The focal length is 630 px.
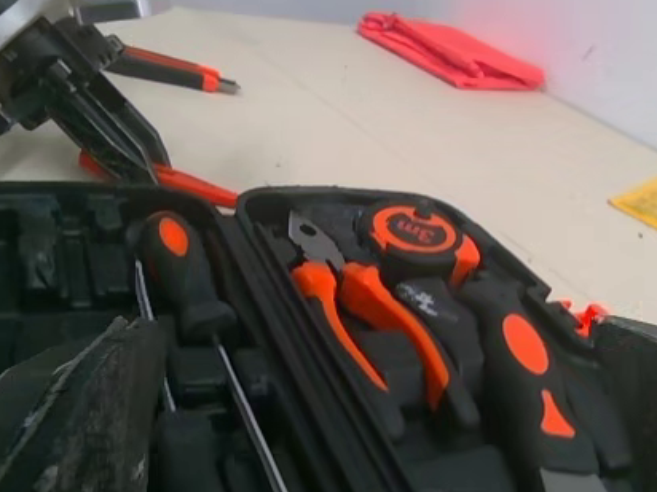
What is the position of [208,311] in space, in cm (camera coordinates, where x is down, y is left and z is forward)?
(2.5, 4.6, 23.8)

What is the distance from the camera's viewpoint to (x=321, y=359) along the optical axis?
0.227m

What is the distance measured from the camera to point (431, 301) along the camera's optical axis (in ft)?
0.952

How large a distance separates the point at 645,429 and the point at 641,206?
520 mm

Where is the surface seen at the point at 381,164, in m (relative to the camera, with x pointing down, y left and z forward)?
(-0.062, -0.041, 0.480)

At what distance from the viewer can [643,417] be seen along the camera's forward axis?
3.27 inches

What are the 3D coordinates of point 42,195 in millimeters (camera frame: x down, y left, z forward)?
(-23, 129, 281)

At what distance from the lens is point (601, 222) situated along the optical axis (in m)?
0.488

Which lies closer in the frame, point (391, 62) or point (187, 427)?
point (187, 427)

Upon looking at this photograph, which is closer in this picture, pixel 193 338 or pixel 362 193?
pixel 193 338

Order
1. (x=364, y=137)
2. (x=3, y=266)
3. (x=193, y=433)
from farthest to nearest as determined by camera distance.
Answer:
(x=364, y=137) > (x=3, y=266) > (x=193, y=433)

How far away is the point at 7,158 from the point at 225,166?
12.7 cm

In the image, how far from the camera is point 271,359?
22.9cm

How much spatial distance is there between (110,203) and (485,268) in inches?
7.67

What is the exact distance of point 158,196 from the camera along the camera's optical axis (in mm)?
307

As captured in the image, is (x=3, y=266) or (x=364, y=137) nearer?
(x=3, y=266)

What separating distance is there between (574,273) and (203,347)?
0.883 feet

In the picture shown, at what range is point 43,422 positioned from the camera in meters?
0.062

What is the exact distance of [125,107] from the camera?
1.147 ft

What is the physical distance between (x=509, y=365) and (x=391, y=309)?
0.056 meters

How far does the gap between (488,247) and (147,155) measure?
7.77 inches

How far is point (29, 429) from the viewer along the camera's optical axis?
61mm

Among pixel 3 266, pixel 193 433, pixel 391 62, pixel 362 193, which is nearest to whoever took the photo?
pixel 193 433
